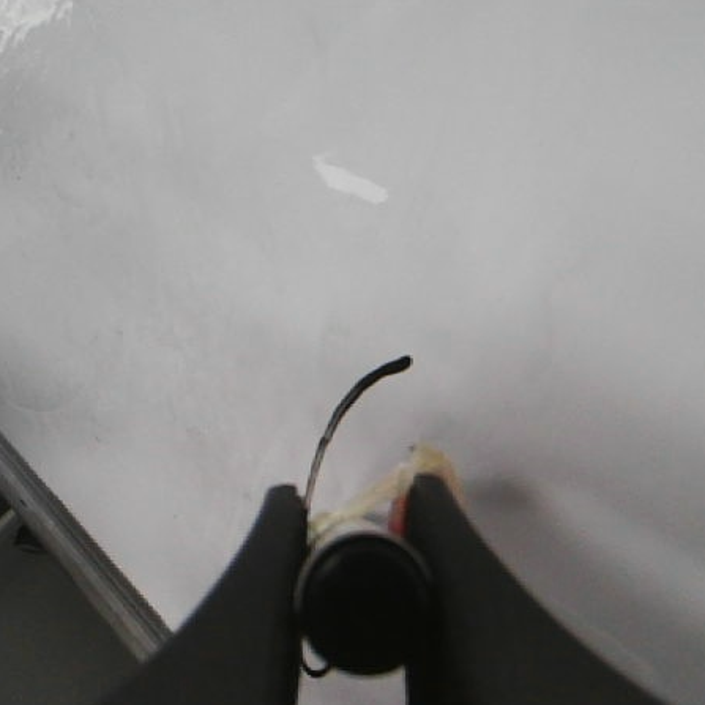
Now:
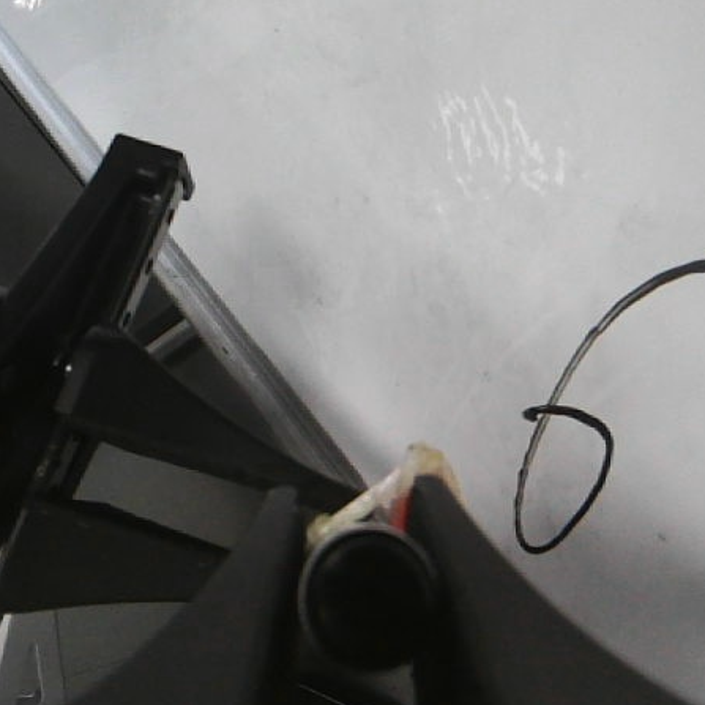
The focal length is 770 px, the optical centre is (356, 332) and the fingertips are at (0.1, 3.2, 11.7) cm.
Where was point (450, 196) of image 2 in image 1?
[187, 323]
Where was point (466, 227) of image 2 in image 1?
[204, 352]
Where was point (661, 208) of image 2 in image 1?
[351, 316]
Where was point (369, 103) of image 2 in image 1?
[107, 240]
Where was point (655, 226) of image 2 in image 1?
[349, 333]
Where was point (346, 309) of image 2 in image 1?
[120, 444]
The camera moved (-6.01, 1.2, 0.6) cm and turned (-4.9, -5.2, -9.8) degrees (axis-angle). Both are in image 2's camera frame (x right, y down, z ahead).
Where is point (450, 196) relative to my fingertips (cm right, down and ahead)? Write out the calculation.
Same point in image 1: (187, 323)
Lens distortion: small
With the camera's turn undone = (187, 323) rotated by (4.9, 5.2, 9.8) degrees = (267, 235)
Parallax in x = 267 - 450 = -183 px
Pixels from centre = 267 - 356 = -89 px
Depth = (focal length * move right - pixels from centre * move ahead) / parallax = (770 * (-6.01) - (-89) * 0.6) / (-183) = (-4627.7 - (-53.4)) / (-183) = -4574.3 / (-183) = 25.0 cm
Right of the camera = (x - centre x) * depth / focal length = (450 - 356) * 25.0 / 770 = 3.1 cm
Down from the camera = (y - centre y) * depth / focal length = (196 - 332) * 25.0 / 770 = -4.4 cm
Offset = (right, down, depth) - fingertips = (3.1, -4.4, 25.0) - (0.1, 3.2, 11.7) = (3.0, -7.6, 13.3) cm
Between the fingers? no
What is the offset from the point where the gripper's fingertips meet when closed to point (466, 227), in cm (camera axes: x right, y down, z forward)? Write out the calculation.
Same point in image 1: (204, 352)
Lens distortion: small
With the camera's turn undone = (204, 352) rotated by (4.9, 5.2, 9.8) degrees = (279, 267)
Parallax in x = 279 - 466 = -187 px
Pixels from centre = 279 - 356 = -77 px
Depth = (focal length * move right - pixels from centre * move ahead) / parallax = (770 * (-6.01) - (-77) * 0.6) / (-187) = (-4627.7 - (-46.2)) / (-187) = -4581.5 / (-187) = 24.5 cm
Right of the camera = (x - centre x) * depth / focal length = (466 - 356) * 24.5 / 770 = 3.5 cm
Down from the camera = (y - centre y) * depth / focal length = (227 - 332) * 24.5 / 770 = -3.3 cm
Offset = (right, down, depth) - fingertips = (3.5, -3.3, 24.5) - (0.1, 3.2, 11.7) = (3.4, -6.5, 12.8) cm
Between the fingers? no
